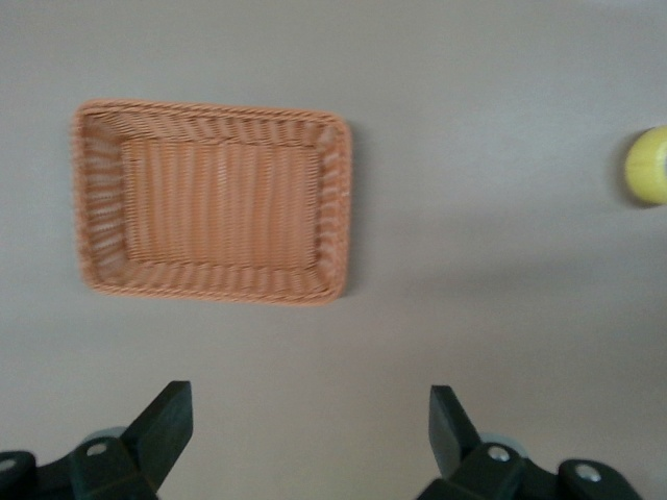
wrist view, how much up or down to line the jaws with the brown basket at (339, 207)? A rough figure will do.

9 cm up

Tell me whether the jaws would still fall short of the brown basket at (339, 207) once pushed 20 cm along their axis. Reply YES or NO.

YES

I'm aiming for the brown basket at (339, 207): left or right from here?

Right

